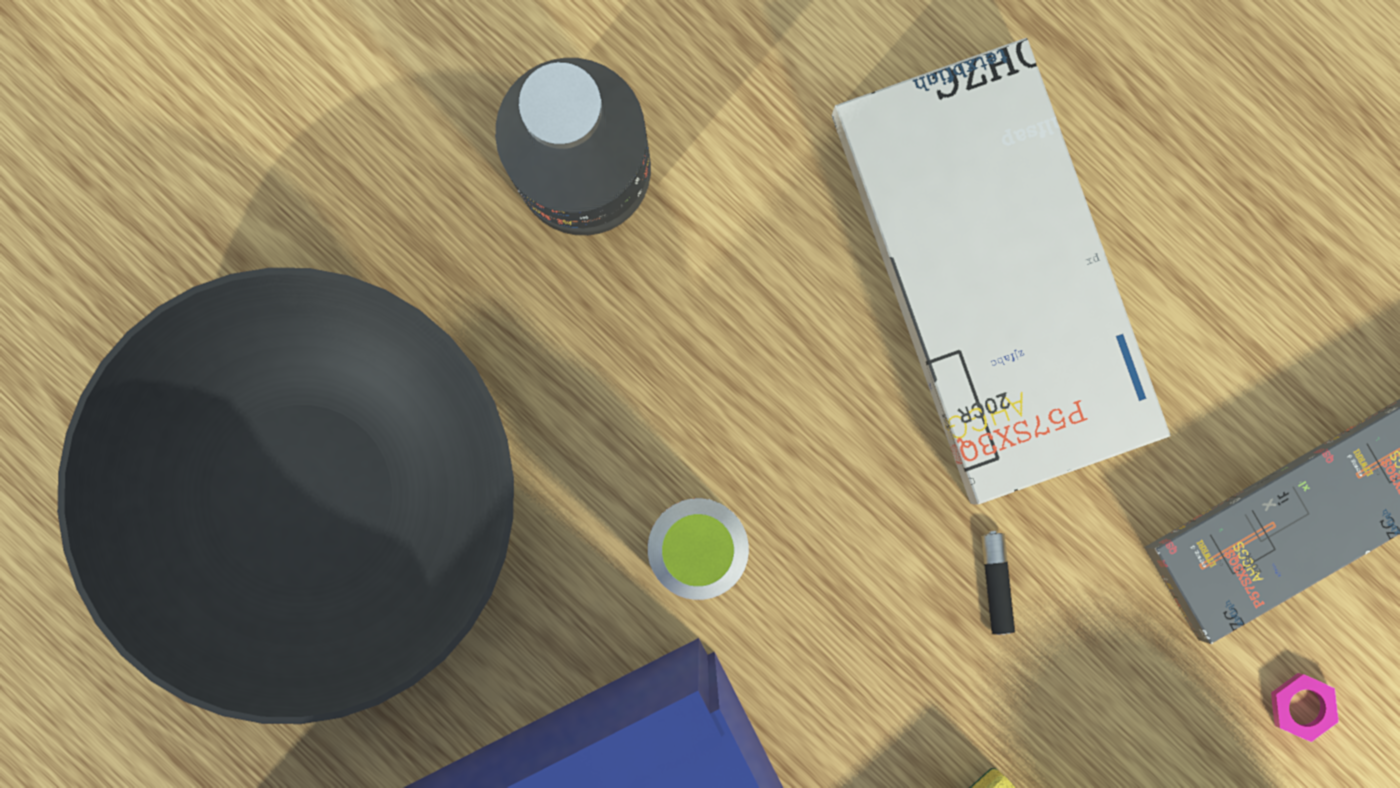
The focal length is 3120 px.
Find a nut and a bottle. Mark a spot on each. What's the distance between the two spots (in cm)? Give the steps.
Nut: pixel (1323, 717), depth ≈ 136.1 cm
Bottle: pixel (575, 145), depth ≈ 116.5 cm
Difference in the image plane ≈ 39.5 cm
Depth difference = 136.1 - 116.5 = 19.6 cm
Distance = sqrt(difference in the image plane^2 + depth difference^2) = sqrt(39.5^2 + 19.6^2) = 44.1 cm
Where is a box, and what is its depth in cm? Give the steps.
Position in the image: (999, 272)
Edge pixels: (928, 72), (1070, 470)
Apparent span = sqrt((1070 - 928)^2 + (470 - 72)^2) = 423 px
True span ≈ 18.2 cm
Depth = focal length * true span / apparent span = 3120 * 18.2 / 423 = 134.2 cm
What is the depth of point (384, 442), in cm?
137.3
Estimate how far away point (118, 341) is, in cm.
132.3
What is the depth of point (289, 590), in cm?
137.2
